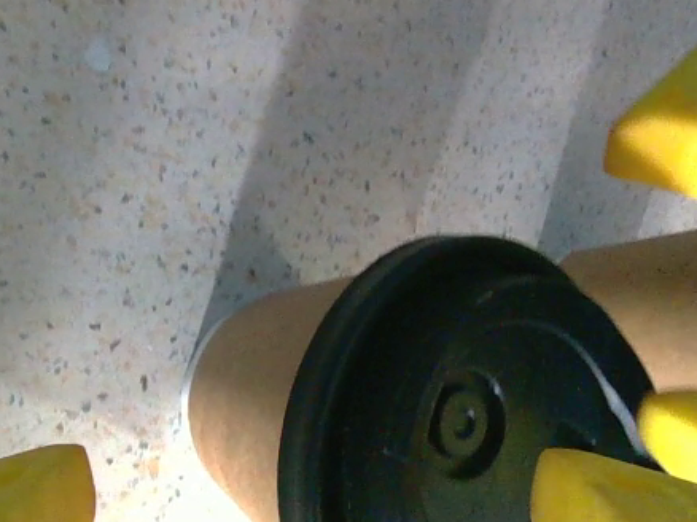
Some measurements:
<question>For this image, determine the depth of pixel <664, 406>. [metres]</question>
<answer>About 0.107 m.</answer>
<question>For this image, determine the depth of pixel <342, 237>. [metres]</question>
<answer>About 0.220 m.</answer>
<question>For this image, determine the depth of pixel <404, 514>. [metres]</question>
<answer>About 0.098 m.</answer>
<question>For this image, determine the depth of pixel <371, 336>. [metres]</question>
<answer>About 0.108 m.</answer>
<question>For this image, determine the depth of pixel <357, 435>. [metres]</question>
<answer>About 0.102 m.</answer>
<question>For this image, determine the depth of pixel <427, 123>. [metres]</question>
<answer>About 0.246 m.</answer>
